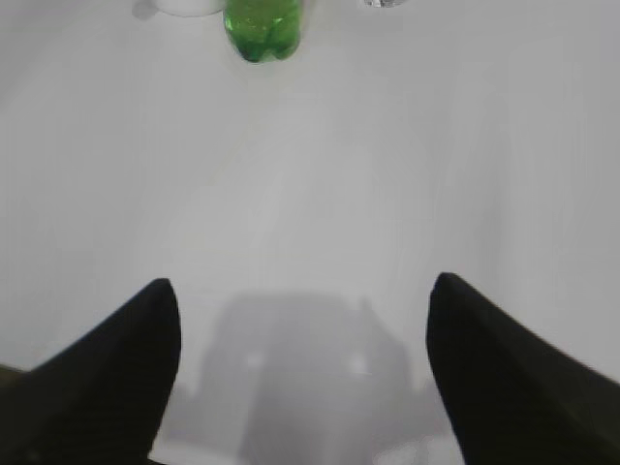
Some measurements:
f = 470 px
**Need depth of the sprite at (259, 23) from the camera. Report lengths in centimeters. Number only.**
33.8

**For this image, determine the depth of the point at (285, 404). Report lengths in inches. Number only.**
9.7

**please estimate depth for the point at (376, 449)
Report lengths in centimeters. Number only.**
23.7

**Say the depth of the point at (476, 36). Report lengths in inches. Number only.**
14.9

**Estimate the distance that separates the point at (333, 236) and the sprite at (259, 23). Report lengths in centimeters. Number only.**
16.4

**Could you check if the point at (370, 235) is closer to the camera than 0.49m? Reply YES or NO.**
YES

